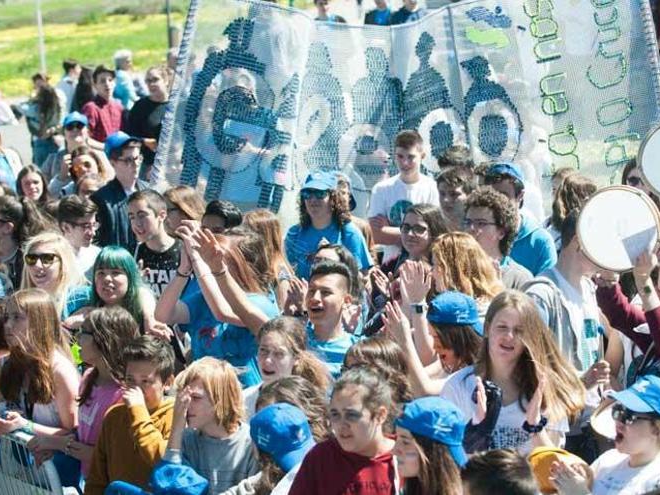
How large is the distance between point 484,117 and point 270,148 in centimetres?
161

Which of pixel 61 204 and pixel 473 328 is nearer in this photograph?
pixel 473 328

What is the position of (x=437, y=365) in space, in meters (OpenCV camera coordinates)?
(0.47, 0.52, 13.51)

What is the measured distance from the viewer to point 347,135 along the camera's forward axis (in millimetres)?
22906

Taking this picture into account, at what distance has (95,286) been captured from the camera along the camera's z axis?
16.3 m

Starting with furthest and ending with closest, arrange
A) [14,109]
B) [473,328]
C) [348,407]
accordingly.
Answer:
[14,109]
[473,328]
[348,407]

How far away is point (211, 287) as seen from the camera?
15.4m

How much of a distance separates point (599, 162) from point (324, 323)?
7679 millimetres

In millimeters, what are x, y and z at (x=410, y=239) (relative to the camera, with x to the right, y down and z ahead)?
(435, -43, 16699)

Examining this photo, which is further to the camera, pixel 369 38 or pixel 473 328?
pixel 369 38

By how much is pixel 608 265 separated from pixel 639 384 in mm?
2303

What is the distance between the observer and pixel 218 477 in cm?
1212

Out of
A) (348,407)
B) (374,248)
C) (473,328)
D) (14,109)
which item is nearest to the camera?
(348,407)

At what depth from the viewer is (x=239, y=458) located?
40.1ft

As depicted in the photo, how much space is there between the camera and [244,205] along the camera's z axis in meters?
22.3

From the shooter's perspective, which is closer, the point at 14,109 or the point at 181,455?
the point at 181,455

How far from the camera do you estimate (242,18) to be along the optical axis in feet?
74.0

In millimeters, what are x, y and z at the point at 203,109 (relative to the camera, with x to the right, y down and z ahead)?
(-918, -1002, 22450)

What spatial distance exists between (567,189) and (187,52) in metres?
5.50

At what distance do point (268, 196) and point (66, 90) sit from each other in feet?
65.8

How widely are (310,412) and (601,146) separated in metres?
10.2

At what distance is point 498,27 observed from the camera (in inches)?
891

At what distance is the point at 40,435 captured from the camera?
14134 mm
